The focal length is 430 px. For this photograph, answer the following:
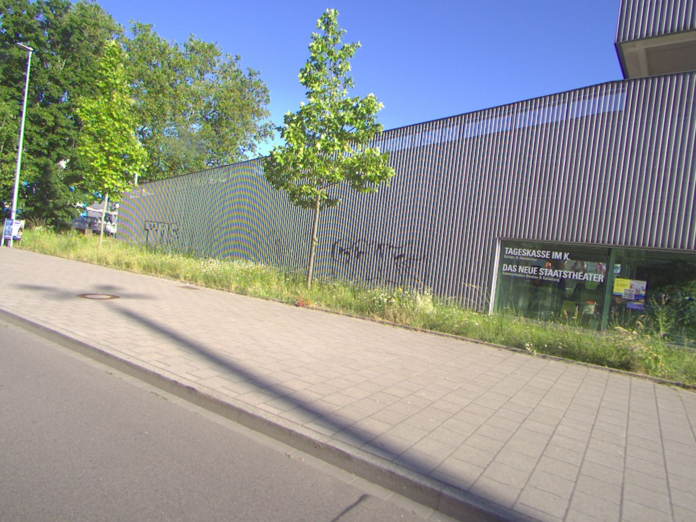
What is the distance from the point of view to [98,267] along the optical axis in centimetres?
1587

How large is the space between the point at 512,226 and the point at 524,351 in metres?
7.80

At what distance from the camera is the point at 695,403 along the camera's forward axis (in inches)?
215

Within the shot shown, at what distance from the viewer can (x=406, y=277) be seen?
17.0 meters

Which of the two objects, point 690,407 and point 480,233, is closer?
point 690,407

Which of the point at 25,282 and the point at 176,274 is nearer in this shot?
the point at 25,282

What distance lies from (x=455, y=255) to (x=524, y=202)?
3.03 meters

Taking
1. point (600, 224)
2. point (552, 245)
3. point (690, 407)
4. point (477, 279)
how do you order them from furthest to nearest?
point (477, 279) > point (552, 245) > point (600, 224) > point (690, 407)

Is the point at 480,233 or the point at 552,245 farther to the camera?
the point at 480,233

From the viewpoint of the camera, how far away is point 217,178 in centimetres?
2562

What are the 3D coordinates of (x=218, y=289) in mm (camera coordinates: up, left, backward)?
(-785, 3672, -12425)

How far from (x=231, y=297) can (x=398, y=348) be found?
582 centimetres

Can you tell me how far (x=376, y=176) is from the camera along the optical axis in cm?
1148

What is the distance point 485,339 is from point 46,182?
31.8 metres

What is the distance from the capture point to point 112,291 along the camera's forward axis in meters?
10.4

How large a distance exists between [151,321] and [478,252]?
11.2 meters

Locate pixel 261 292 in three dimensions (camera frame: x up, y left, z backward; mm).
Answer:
(-823, 2357, -11893)

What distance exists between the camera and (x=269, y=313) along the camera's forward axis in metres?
9.32

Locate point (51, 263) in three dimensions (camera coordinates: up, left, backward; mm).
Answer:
(-94, 10415, -15824)

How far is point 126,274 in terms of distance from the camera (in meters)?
14.5

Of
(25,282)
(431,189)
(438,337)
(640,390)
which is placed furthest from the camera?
(431,189)

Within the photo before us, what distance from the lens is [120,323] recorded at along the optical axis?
23.0ft

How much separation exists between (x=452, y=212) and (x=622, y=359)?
9348 mm
